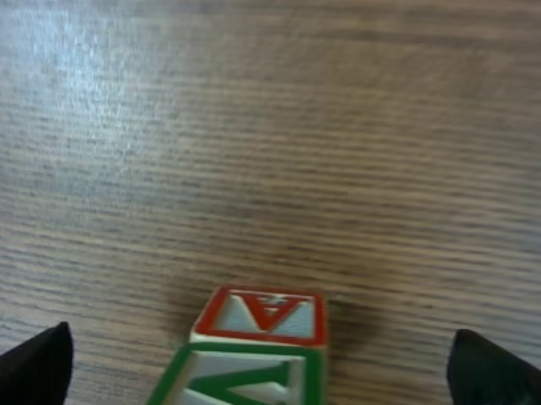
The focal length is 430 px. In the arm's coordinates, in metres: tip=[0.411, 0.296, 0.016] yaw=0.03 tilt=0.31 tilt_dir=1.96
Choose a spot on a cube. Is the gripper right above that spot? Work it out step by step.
Cube: at (233, 387)
Where the gripper would land: (258, 350)
Error right in the picture: about -0.004 m
Error up in the picture: about -0.002 m
Picture right, in the arm's axes = (cos(yaw), sin(yaw)) = (cos(0.03), sin(0.03)) = (1.000, 0.030)
Picture up, in the arm's axes = (-sin(yaw), cos(yaw)) = (-0.030, 1.000)
Move = error right * picture right + error up * picture up = -0.004 * (1.000, 0.030) + (-0.002) * (-0.030, 1.000) = (-0.004, -0.002) m
New position = tip + move = (0.411, 0.296) + (-0.004, -0.002) = (0.407, 0.294) m
Length of the move = sqrt((-0.004)^2 + (-0.002)^2) = 0.004 m
Lined up (within 0.02 m)? 0.004 < 0.02, so yes
